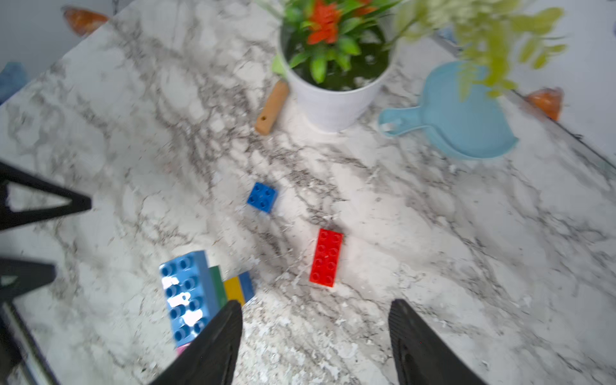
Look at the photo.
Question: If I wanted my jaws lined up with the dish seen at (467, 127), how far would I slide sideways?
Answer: right by 0.23 meters

